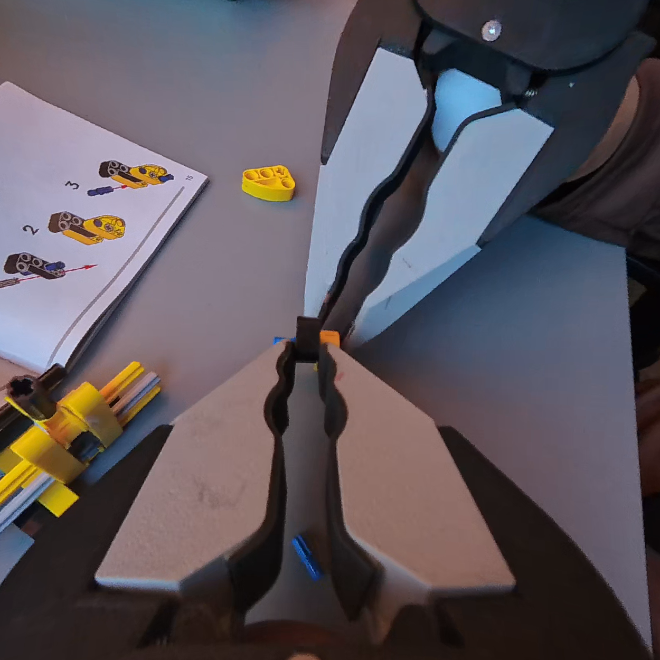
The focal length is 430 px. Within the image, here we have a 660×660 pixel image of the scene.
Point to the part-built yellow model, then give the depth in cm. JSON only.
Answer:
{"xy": [59, 437], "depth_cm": 11.2}

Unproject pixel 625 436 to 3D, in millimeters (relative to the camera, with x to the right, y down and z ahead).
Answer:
(141, 53, 207)

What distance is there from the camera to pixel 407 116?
0.517 feet

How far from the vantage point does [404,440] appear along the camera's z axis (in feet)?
0.293

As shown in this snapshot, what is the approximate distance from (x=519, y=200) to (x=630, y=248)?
21.3 cm

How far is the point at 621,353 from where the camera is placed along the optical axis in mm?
234

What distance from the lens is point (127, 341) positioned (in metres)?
0.164

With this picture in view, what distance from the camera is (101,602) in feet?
0.181

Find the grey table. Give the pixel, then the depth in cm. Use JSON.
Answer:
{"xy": [131, 97], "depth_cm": 22.9}

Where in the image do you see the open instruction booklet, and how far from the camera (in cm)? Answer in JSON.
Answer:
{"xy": [21, 234], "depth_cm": 17.1}

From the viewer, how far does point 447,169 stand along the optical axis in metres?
0.154

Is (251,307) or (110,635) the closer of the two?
(110,635)

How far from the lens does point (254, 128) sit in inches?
9.55

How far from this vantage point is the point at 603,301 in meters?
0.250

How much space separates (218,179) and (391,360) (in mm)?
123

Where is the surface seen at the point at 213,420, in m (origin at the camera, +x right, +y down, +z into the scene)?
(-0.027, 0.021, 0.093)

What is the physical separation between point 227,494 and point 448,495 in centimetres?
4.1

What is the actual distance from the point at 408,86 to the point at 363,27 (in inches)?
0.99
